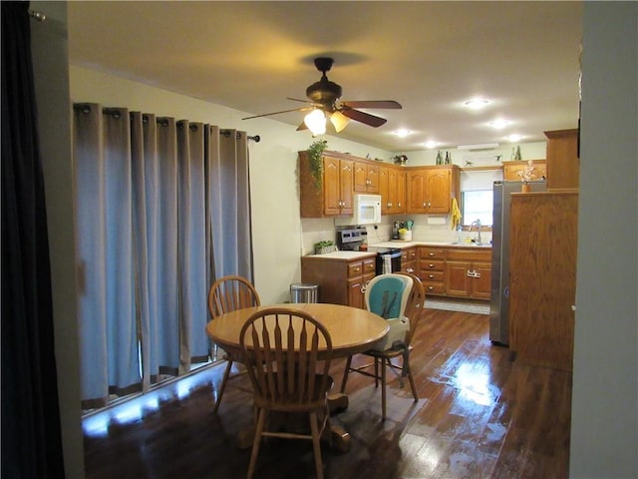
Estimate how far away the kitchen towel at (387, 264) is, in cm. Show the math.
Edge pixels: (386, 254), (387, 274)
True span ≈ 25.3 cm
Apparent span = √((387 − 386)² + (274 − 254)²) = 20 px
Focal length ≈ 420 px
Distance from the camera = focal length × true span / apparent span = 420 × 25.3 / 20 = 531.3 cm
